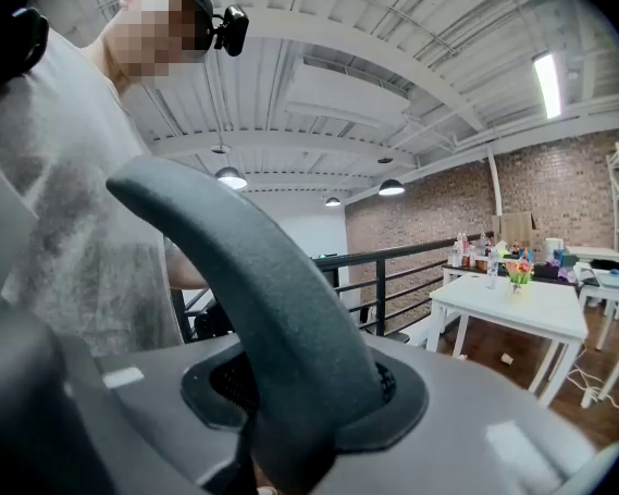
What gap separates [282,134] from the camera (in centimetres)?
249.8

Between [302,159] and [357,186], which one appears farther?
[357,186]

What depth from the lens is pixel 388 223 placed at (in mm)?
4831

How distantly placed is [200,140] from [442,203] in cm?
495.0

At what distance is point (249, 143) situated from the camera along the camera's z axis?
7.742 ft

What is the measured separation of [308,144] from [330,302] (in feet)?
10.459

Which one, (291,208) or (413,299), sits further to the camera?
(291,208)

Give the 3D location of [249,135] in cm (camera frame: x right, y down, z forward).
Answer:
(-98.2, -186.1, 233.7)

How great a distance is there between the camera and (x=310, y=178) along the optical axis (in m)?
4.696

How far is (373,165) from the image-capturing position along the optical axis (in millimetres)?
4235

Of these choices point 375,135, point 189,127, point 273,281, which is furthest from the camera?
point 375,135

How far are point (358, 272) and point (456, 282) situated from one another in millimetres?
5816

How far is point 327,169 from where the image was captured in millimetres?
4442

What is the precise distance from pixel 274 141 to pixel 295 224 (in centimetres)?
369.6

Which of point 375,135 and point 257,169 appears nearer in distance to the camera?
point 375,135

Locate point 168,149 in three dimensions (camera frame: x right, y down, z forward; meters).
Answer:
(-2.289, -1.608, 1.941)

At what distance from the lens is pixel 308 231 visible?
6220 millimetres

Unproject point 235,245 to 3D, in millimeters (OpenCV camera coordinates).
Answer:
(-27, -1, 58)

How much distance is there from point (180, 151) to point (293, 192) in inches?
164.29

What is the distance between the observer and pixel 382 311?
1.250 m

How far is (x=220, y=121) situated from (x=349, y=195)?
16.891 ft

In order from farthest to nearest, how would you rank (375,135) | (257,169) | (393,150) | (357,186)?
(357,186) > (257,169) > (393,150) > (375,135)

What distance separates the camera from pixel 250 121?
2.115m
